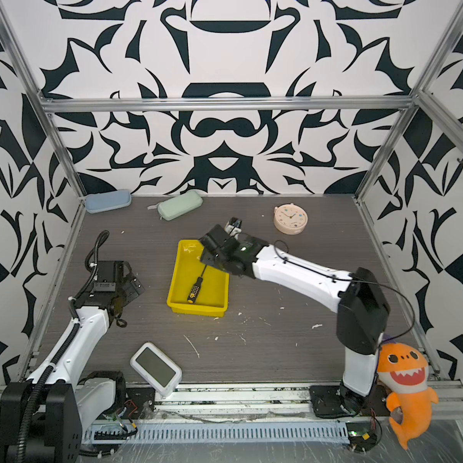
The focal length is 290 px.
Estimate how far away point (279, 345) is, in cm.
85.3
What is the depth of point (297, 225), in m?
1.103
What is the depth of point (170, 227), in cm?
115.0
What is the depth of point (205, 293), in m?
0.946
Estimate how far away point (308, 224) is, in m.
1.106
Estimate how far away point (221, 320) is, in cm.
90.0
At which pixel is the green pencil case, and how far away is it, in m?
(171, 208), 1.167 m
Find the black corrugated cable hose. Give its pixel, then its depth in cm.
(72, 305), 59.4 cm
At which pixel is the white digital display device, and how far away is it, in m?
(151, 366), 0.772 m
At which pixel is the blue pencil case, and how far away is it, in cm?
(97, 203), 118.8 cm
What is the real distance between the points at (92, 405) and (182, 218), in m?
0.721
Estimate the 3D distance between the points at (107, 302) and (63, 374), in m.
0.173
